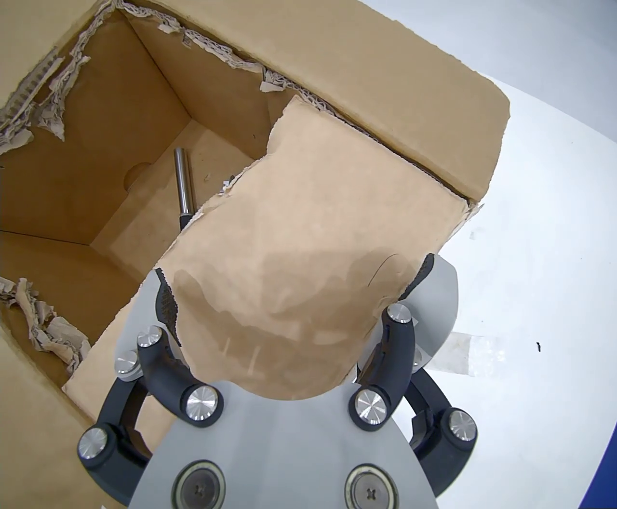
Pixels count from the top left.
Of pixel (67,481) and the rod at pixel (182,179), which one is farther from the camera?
the rod at pixel (182,179)
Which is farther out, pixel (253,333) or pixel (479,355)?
pixel (479,355)
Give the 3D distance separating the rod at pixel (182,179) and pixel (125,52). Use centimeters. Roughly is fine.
13 cm
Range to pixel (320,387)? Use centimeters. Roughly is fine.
13 cm
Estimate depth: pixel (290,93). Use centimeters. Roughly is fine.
15 cm
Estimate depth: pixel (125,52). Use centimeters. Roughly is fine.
20 cm
